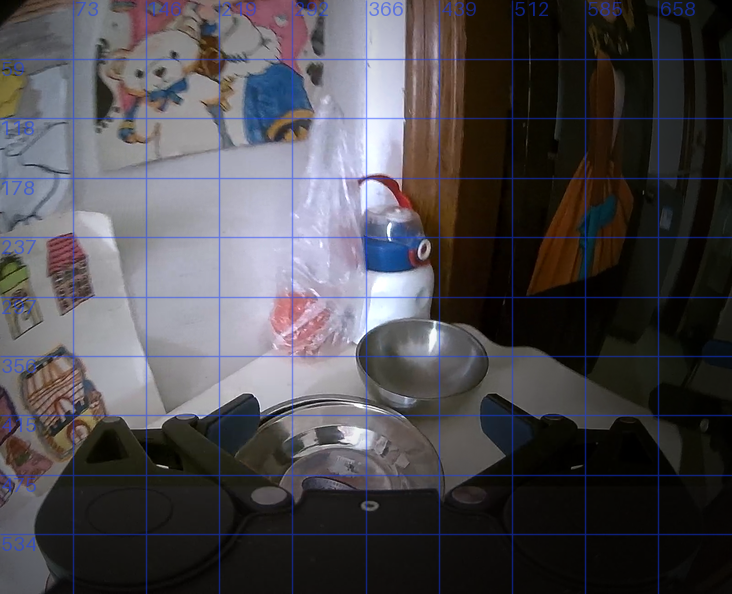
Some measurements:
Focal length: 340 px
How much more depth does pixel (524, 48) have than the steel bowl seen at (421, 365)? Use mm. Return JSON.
{"value_mm": 62}
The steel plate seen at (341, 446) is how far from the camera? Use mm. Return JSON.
{"value_mm": 270}
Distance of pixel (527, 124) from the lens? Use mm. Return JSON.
{"value_mm": 490}
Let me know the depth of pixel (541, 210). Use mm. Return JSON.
{"value_mm": 608}
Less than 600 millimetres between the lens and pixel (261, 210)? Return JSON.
{"value": true}
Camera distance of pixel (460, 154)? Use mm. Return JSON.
{"value_mm": 369}
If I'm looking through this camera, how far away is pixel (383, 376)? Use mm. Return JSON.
{"value_mm": 324}
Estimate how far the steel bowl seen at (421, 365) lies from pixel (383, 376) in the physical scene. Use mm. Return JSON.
{"value_mm": 48}
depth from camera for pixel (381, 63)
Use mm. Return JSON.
{"value_mm": 361}
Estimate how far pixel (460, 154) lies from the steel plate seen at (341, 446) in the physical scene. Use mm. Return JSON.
{"value_mm": 346}
